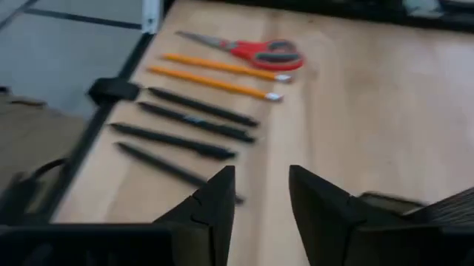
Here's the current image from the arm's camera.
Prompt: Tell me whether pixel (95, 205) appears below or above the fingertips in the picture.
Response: In the picture, pixel (95, 205) is below the fingertips.

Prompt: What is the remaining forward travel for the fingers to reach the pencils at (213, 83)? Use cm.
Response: About 20 centimeters along the axis.

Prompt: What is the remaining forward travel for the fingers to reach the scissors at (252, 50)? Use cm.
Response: About 25 centimeters along the axis.

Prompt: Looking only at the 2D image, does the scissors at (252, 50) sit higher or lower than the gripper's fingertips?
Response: The scissors at (252, 50) is higher in the 2D image.

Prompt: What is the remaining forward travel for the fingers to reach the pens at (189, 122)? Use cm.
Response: About 15 centimeters along the axis.

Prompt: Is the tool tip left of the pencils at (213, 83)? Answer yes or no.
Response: No.

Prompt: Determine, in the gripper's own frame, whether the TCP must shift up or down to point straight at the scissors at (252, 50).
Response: Move up.

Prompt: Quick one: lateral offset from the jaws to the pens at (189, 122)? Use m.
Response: Maybe 0.06 meters left.

